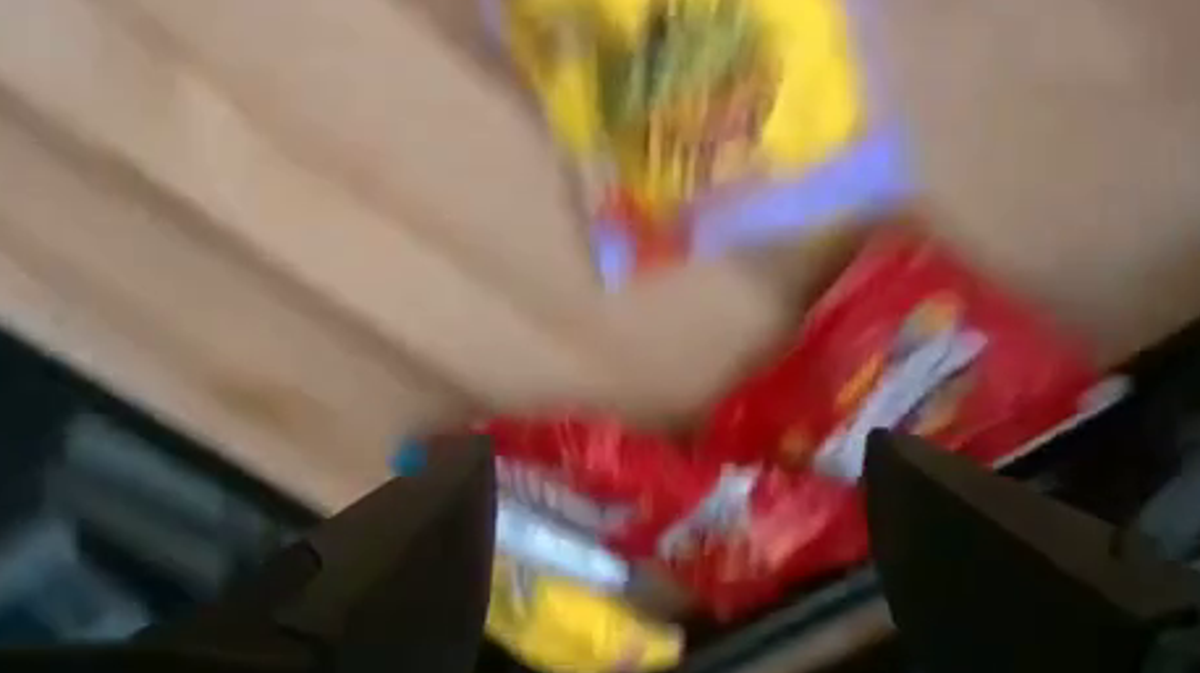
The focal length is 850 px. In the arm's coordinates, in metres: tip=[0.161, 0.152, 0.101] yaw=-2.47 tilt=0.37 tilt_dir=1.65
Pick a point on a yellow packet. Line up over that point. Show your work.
Yellow packet: at (690, 72)
Where the gripper would land: (757, 121)
Offset right in the image ≈ -0.015 m
Offset up in the image ≈ 0.011 m
Image right, in the arm's axes = (cos(yaw), sin(yaw)) = (cos(-2.47), sin(-2.47)) = (-0.783, -0.622)
Image up, in the arm's axes = (-sin(yaw), cos(yaw)) = (0.622, -0.783)
Move = offset right × image right + offset up × image up = -0.015 × (-0.783, -0.622) + 0.011 × (0.622, -0.783) = (0.019, 0.001) m
Target = tip + move = (0.161, 0.152) + (0.019, 0.001) = (0.180, 0.153) m
Length of the move = √(0.019² + 0.001²) = 0.019 m
Lined up already (within 0.02 m)? 0.019 < 0.02, so yes
